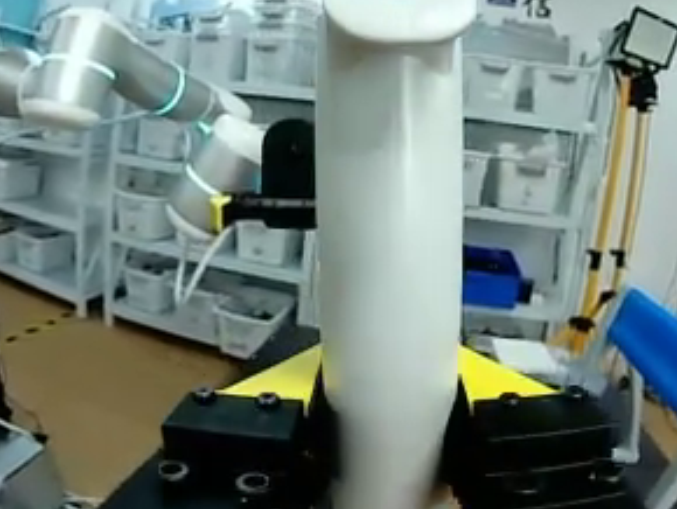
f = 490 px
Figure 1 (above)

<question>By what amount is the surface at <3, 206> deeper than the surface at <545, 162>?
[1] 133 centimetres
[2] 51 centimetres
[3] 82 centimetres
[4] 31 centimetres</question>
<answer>[3]</answer>
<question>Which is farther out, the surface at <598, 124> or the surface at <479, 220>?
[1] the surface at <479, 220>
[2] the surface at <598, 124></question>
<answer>[1]</answer>
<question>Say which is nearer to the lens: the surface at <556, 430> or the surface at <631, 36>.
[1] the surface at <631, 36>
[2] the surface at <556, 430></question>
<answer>[2]</answer>
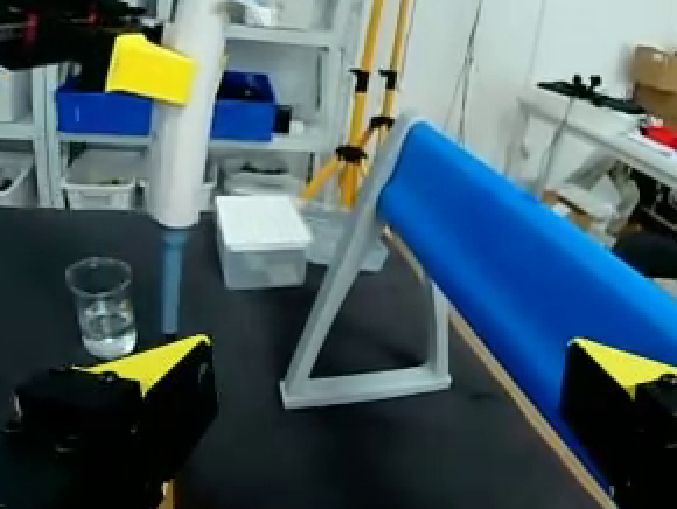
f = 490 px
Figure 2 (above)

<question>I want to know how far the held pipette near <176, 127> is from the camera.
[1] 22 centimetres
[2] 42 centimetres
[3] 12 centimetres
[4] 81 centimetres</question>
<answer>[1]</answer>
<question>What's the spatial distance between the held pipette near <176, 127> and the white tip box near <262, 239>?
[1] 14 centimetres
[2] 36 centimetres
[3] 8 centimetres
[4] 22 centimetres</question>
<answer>[2]</answer>
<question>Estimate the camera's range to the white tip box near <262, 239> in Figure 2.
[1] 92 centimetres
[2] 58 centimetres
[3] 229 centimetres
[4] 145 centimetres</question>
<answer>[2]</answer>
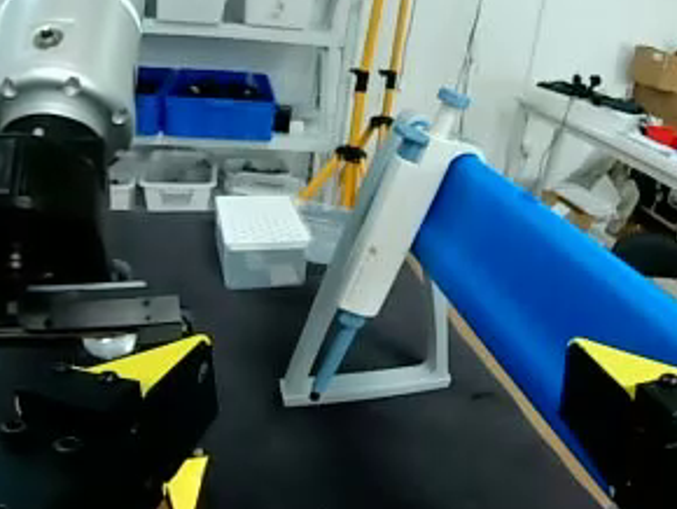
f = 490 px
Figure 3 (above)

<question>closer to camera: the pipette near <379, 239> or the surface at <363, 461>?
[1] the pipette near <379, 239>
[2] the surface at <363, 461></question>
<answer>[1]</answer>
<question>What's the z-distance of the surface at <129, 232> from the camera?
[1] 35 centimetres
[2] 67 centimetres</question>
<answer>[2]</answer>
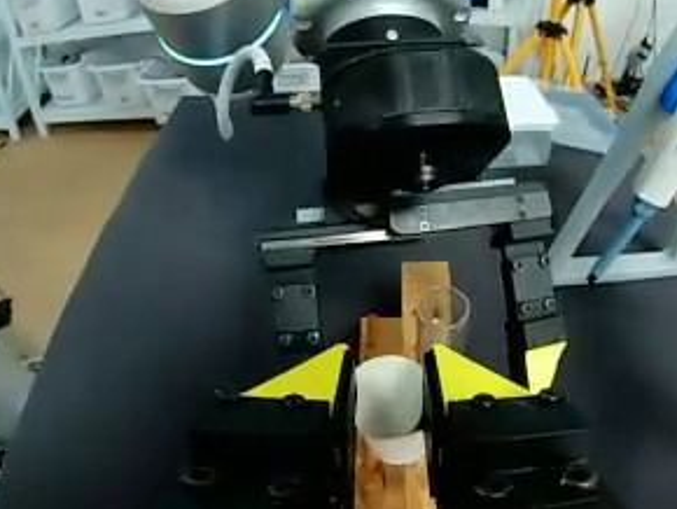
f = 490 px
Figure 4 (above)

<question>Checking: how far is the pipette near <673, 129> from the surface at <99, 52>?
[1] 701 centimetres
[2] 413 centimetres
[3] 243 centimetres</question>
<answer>[3]</answer>
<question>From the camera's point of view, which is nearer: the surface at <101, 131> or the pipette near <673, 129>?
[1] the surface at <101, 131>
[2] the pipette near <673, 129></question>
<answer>[2]</answer>
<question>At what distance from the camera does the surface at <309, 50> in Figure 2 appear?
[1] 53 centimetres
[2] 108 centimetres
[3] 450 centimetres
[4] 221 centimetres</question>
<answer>[4]</answer>
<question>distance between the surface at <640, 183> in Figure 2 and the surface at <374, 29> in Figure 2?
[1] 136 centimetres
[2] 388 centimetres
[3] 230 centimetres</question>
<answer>[3]</answer>
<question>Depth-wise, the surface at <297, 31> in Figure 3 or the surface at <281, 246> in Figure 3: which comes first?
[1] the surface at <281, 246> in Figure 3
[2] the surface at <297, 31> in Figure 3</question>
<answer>[1]</answer>
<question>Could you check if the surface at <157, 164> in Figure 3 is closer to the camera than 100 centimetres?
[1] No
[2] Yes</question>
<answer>[1]</answer>
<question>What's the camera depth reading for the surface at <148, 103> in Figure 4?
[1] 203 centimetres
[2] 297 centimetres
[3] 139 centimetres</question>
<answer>[1]</answer>
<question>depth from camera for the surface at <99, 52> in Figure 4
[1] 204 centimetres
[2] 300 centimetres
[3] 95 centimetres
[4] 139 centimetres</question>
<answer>[1]</answer>
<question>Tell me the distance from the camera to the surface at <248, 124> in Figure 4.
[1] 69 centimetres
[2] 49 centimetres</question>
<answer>[1]</answer>
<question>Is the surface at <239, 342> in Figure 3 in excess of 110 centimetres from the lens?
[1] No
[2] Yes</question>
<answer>[1]</answer>
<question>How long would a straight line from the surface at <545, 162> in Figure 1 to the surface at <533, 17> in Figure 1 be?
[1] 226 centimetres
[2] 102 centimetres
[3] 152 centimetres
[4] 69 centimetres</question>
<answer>[2]</answer>
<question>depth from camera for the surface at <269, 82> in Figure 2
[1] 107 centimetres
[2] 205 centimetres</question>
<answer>[2]</answer>
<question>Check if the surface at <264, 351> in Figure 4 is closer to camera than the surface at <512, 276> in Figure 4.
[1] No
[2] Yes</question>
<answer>[1]</answer>
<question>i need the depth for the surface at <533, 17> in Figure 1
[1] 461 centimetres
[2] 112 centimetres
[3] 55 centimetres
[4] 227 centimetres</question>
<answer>[4]</answer>
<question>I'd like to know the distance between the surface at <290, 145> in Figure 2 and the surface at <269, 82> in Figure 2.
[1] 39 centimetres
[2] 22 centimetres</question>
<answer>[1]</answer>
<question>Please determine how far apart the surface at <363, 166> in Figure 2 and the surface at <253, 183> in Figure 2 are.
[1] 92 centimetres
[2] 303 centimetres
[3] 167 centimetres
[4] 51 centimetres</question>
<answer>[4]</answer>
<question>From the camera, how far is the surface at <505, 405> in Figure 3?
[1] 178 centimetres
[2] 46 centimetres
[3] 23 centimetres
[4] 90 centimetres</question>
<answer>[2]</answer>
